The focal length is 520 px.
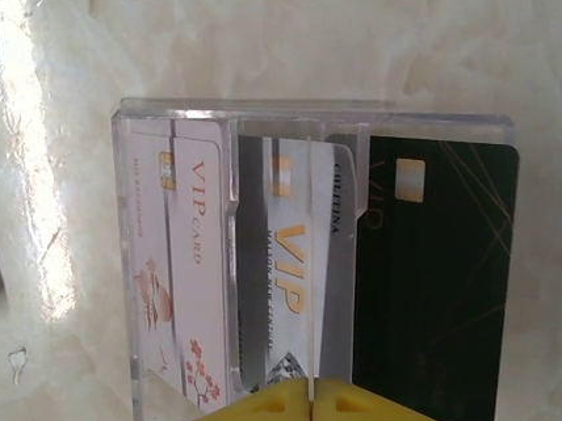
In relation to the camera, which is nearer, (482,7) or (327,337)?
(327,337)

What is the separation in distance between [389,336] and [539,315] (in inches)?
3.16

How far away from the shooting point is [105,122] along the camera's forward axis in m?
0.19

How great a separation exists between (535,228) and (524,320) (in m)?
0.04

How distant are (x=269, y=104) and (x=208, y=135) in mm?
44

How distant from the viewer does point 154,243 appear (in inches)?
6.79

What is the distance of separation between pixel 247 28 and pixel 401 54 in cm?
5.3

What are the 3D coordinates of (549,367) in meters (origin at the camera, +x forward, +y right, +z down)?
(0.192, 0.103, 0.061)

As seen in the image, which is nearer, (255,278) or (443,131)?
(443,131)

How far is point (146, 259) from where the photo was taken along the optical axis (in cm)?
18.0

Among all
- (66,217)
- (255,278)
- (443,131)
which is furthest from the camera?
(66,217)

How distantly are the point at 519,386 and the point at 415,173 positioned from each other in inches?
4.58

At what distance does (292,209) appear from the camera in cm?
14.1

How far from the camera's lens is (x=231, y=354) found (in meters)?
0.15

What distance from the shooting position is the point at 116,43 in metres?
0.18

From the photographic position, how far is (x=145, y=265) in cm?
18.1

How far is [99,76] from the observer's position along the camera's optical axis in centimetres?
18.2

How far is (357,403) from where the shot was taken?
8.0 cm

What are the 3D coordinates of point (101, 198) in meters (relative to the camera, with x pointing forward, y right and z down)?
(0.192, -0.065, -0.004)

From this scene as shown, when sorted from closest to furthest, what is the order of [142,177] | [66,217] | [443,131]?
[443,131] < [142,177] < [66,217]

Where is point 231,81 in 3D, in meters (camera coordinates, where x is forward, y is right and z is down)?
(0.179, -0.017, -0.044)

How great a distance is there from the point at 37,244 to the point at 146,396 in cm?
7.3
